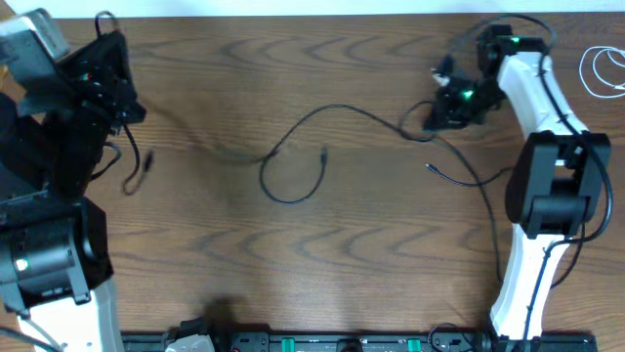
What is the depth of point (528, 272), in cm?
60.7
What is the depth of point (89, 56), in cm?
43.7
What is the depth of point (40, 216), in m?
0.383
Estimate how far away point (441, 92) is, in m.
0.813
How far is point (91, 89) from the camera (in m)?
0.416
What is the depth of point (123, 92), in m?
0.463
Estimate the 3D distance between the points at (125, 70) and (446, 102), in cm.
55.5
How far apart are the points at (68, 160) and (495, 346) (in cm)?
63.4
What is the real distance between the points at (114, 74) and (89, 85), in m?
0.028
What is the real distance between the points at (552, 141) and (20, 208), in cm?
55.3
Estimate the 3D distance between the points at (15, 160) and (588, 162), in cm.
58.4
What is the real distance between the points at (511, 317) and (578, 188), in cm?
21.6
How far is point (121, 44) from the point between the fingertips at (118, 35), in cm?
1.5
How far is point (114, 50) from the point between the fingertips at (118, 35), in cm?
1.7
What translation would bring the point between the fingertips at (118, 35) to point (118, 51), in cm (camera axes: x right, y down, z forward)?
0.3, 1.9, -0.6
